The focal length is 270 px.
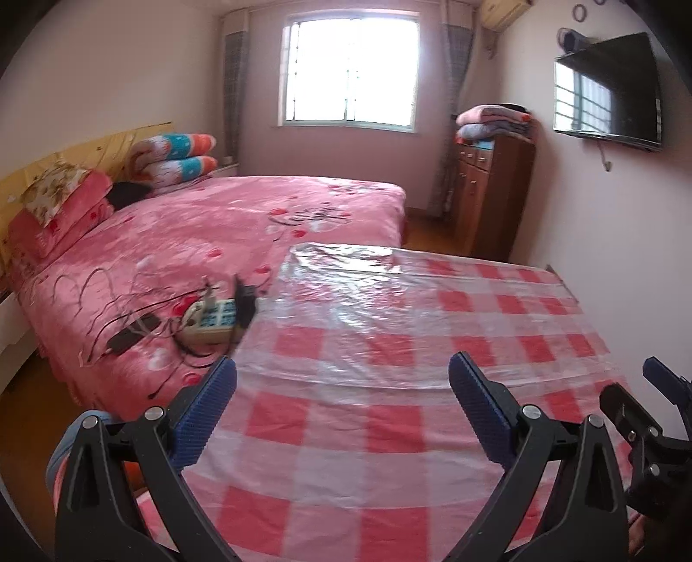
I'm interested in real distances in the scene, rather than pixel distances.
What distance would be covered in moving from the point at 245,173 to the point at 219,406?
313.2cm

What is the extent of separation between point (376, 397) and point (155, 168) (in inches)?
78.78

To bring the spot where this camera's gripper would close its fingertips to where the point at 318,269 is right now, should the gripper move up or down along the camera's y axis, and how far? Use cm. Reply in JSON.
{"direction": "up", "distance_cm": 5.8}

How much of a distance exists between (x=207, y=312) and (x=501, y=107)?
5.900ft

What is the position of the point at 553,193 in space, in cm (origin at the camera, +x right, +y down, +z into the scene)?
(111.4, -46.8, 100.9)

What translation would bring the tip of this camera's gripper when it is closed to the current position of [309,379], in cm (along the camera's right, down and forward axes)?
(-3.5, 7.0, 14.1)

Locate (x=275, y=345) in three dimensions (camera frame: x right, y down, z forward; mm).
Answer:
(-82, 77, 313)

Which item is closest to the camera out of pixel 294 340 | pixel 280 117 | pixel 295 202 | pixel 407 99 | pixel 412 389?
pixel 412 389

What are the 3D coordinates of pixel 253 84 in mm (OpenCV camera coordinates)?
(-972, -2166, 2181)

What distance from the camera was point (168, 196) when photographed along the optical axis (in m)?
1.39

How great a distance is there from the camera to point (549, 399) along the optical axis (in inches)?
9.03

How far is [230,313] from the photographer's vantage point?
0.47m

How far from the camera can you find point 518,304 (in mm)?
394

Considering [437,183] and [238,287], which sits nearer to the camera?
[238,287]

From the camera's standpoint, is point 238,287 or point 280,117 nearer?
point 238,287

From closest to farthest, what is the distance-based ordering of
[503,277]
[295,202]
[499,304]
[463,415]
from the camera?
[463,415] → [499,304] → [503,277] → [295,202]

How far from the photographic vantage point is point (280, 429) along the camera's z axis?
21.7 centimetres

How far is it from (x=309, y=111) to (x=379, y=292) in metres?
2.71

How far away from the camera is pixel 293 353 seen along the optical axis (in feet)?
0.99

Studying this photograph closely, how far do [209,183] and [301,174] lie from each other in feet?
3.84

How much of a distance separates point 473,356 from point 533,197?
1495mm

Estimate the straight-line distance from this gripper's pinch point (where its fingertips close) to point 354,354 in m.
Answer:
0.18

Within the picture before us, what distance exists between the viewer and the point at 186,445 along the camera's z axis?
0.197ft

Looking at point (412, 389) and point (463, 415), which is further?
point (412, 389)

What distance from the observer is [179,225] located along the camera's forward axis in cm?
94.2

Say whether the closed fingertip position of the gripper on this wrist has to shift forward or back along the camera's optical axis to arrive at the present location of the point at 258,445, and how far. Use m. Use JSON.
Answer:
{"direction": "forward", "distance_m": 0.070}

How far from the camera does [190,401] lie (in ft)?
0.24
